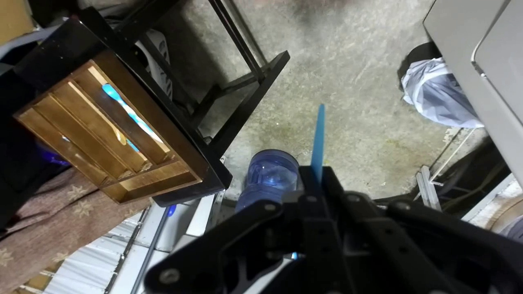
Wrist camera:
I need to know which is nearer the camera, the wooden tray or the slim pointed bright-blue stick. The slim pointed bright-blue stick.
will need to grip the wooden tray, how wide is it Around 318 millimeters.
